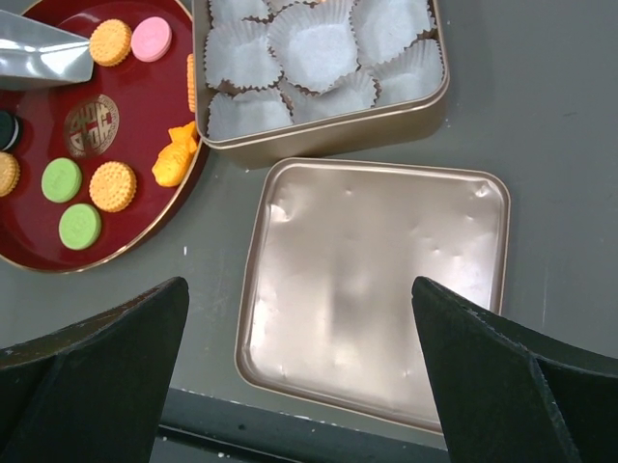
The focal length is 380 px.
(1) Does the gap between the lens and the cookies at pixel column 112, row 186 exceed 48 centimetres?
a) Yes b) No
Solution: b) No
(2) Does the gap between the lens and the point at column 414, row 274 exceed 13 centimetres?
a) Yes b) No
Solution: a) Yes
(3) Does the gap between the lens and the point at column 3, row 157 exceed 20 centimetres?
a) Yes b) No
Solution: a) Yes
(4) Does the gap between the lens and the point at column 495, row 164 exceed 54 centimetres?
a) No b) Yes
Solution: a) No
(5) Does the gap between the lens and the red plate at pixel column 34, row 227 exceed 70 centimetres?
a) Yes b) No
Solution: b) No
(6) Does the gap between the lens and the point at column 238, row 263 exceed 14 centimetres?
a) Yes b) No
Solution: a) Yes
